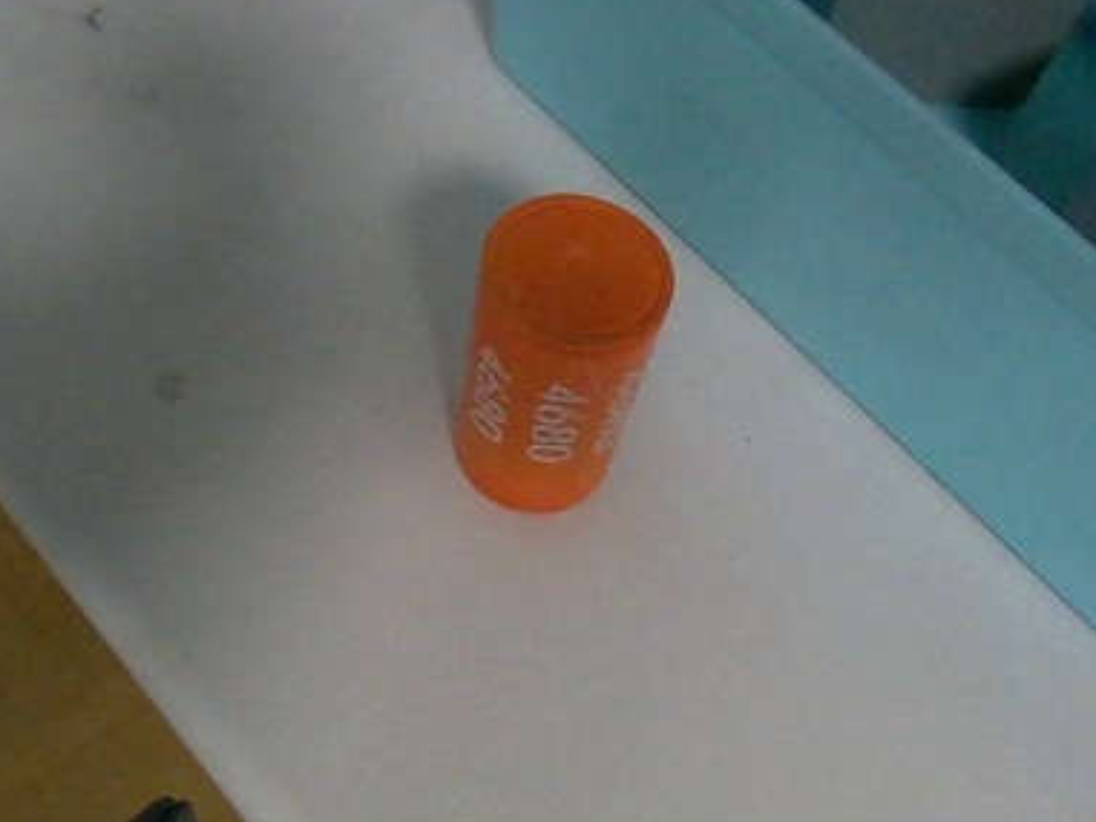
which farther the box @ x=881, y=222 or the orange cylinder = The box
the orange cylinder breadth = 4.2 centimetres
